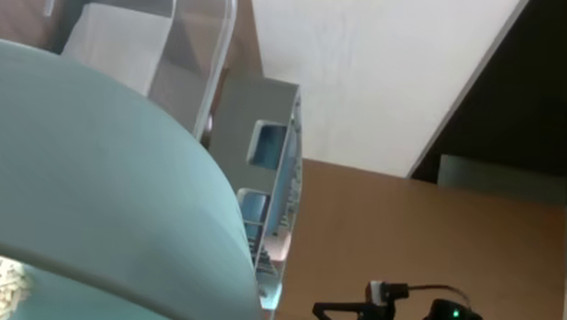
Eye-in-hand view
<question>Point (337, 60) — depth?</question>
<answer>Approximately 811 millimeters</answer>
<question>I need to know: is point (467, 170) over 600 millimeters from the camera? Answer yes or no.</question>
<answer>Yes</answer>
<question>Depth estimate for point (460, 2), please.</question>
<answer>Approximately 629 millimeters</answer>
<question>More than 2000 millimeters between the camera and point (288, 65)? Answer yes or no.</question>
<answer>No</answer>
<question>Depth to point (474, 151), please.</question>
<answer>Approximately 1273 millimeters</answer>
